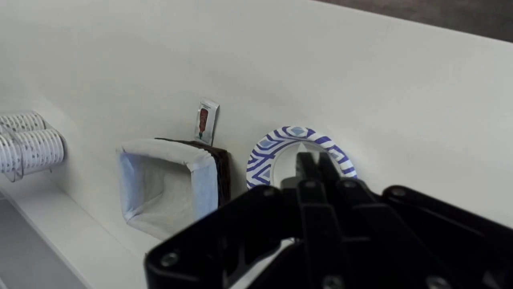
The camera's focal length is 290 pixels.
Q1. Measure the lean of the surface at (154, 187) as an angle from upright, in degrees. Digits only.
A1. 17

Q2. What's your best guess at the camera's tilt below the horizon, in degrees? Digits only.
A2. 54

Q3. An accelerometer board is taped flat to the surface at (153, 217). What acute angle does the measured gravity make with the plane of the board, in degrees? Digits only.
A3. 0

